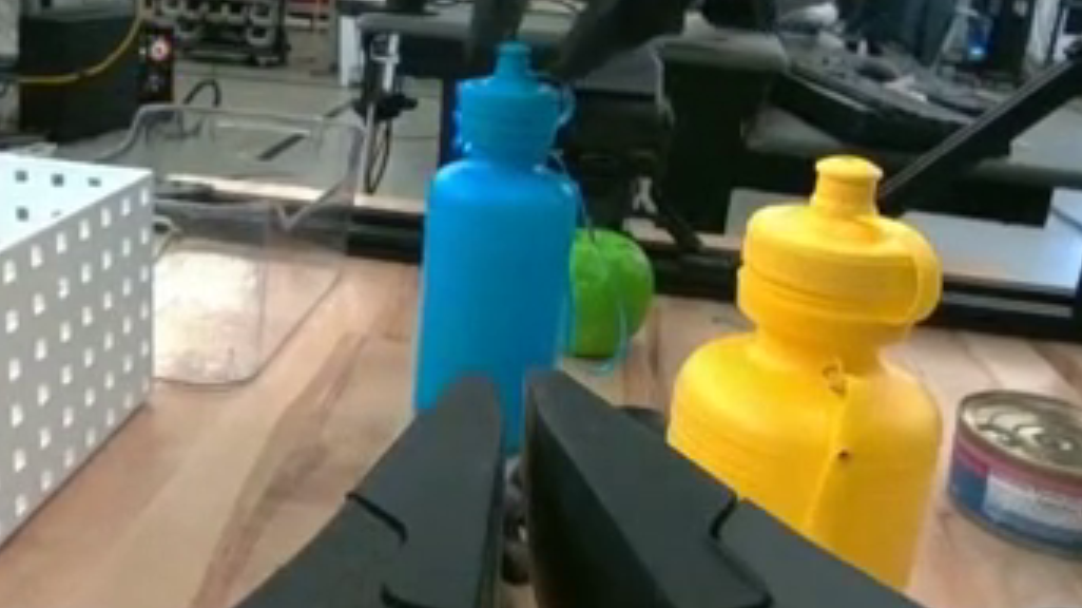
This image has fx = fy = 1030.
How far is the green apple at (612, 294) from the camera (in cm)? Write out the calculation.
Real span ≈ 7.5 cm
Edge pixels: (612, 232), (612, 356)
Span in pixels = 356 - 232 = 124 px
Distance from the camera = focal length * real span / span in pixels = 1030 * 7.5 / 124 = 62.3 cm
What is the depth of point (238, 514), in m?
0.443
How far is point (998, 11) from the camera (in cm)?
452.7
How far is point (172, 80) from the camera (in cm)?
504.3
